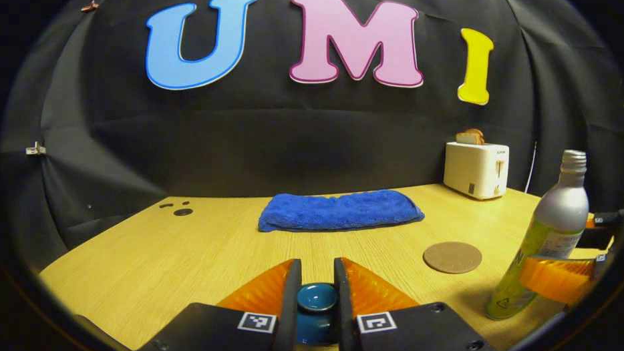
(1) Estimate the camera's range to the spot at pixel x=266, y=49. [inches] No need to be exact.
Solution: 18 in
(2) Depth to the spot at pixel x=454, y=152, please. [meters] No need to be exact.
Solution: 0.59 m
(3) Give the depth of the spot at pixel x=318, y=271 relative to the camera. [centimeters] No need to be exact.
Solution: 29 cm
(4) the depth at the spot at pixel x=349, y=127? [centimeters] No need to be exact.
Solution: 57 cm
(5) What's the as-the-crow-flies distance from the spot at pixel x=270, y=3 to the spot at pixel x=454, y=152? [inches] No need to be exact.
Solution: 30 in
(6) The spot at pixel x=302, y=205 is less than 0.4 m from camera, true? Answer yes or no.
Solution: no
